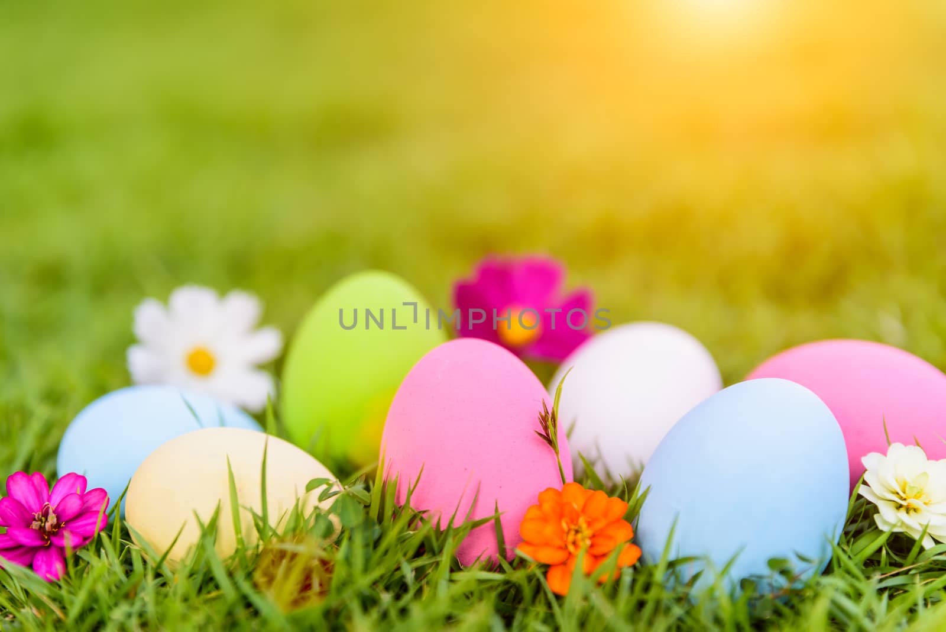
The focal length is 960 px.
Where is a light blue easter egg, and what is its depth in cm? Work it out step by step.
Location: (748, 484)
Edge pixels: (650, 562), (833, 418)
Apparent span = √((833 − 650)² + (562 − 418)²) = 233 px
Real span ≈ 5.3 cm
Distance from the camera = focal length × real span ÷ apparent span = 960 × 5.3 ÷ 233 = 21.8 cm
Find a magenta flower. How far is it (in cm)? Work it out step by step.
Location: (524, 308)
Edge pixels: (453, 287), (591, 326)
Apparent span = √((591 − 453)² + (326 − 287)²) = 143 px
Real span ≈ 5.0 cm
Distance from the camera = focal length × real span ÷ apparent span = 960 × 5.0 ÷ 143 = 33.6 cm
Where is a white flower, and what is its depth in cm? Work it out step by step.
Location: (206, 344)
Edge pixels: (135, 327), (274, 358)
Apparent span = √((274 − 135)² + (358 − 327)²) = 142 px
Real span ≈ 4.7 cm
Distance from the camera = focal length × real span ÷ apparent span = 960 × 4.7 ÷ 142 = 31.8 cm
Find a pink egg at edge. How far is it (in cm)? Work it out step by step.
Location: (472, 442)
Edge pixels: (449, 341), (496, 557)
Apparent span = √((496 − 449)² + (557 − 341)²) = 221 px
Real span ≈ 5.3 cm
Distance from the camera = focal length × real span ÷ apparent span = 960 × 5.3 ÷ 221 = 23.0 cm
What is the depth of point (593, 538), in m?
0.217
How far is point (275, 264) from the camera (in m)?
0.458
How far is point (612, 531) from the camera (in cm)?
21.7
